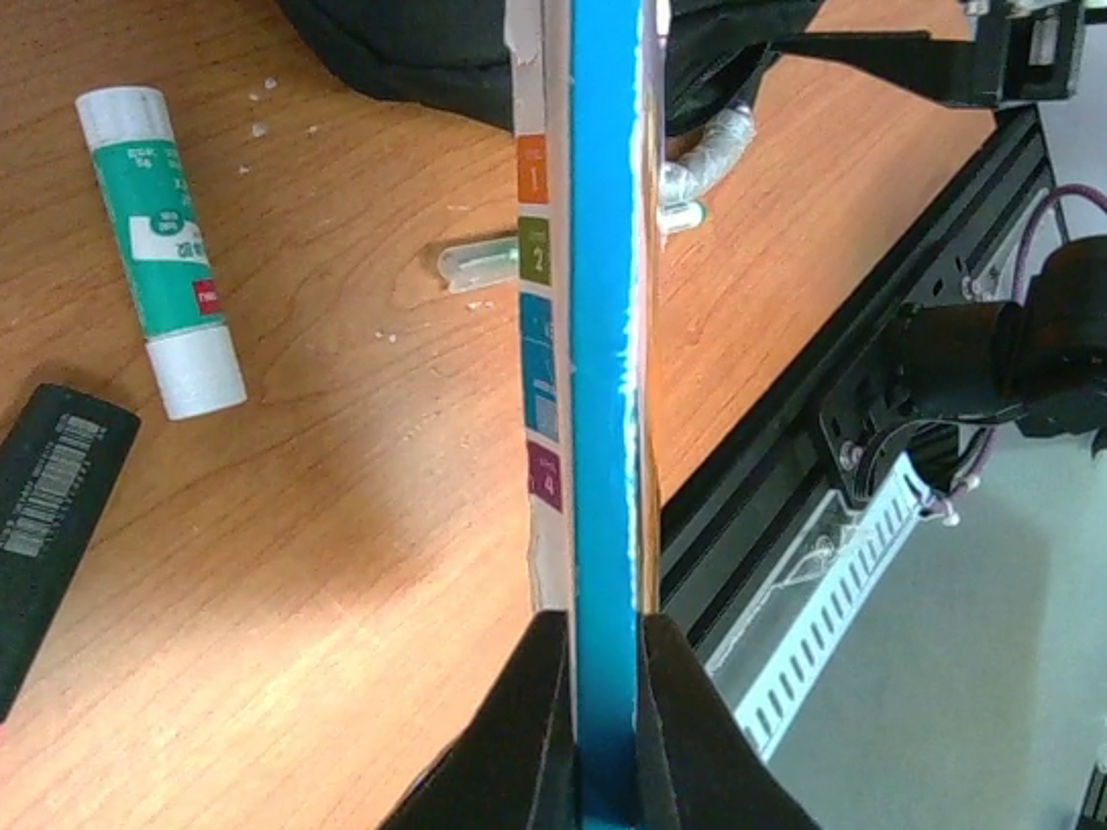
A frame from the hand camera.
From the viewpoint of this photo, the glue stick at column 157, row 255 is 8 in away.
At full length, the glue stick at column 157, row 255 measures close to 3 in.
